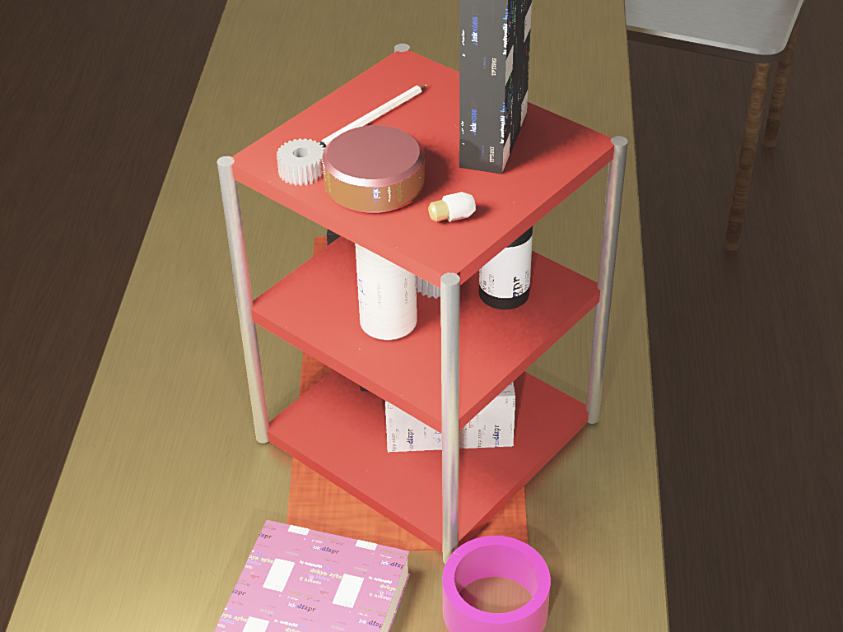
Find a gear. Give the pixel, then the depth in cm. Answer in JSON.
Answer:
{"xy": [300, 162], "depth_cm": 115.3}

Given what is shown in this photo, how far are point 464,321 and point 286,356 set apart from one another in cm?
30.7

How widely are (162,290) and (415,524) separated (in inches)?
18.57

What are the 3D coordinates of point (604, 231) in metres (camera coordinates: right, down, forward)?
(0.169, -0.078, 1.266)

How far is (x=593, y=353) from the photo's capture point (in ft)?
4.498

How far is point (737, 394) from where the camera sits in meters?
2.450

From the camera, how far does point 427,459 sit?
1.382 m

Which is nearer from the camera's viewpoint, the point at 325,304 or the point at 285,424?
the point at 325,304

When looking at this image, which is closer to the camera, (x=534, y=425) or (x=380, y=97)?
(x=380, y=97)

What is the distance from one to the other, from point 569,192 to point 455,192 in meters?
0.099

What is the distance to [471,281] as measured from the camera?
132.5 cm

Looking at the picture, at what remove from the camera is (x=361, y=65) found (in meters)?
1.962

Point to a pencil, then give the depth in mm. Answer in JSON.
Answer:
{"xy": [378, 112], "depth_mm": 1229}

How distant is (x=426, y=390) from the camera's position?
1217 mm

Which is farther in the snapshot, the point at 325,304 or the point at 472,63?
the point at 325,304

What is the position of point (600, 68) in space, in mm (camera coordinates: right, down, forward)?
(254, -351, 1946)

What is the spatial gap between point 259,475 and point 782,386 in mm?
1344

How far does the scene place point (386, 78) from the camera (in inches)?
50.51

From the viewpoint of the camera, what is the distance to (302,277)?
1.333m
